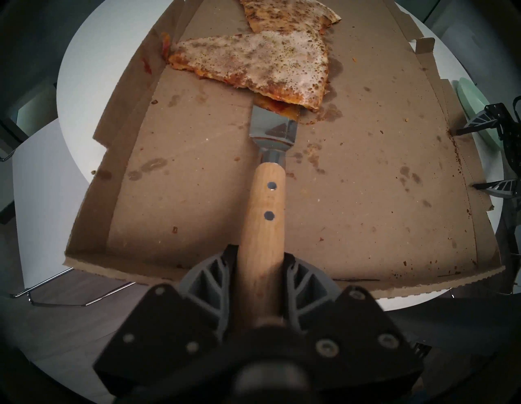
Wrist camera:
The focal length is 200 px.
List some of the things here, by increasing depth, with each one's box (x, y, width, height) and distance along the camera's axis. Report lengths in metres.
1. pizza slice: [168, 29, 160, 82], 0.191 m
2. cardboard pizza box: [65, 0, 438, 298], 0.192 m
3. pizza slice: [240, 0, 101, 33], 0.245 m

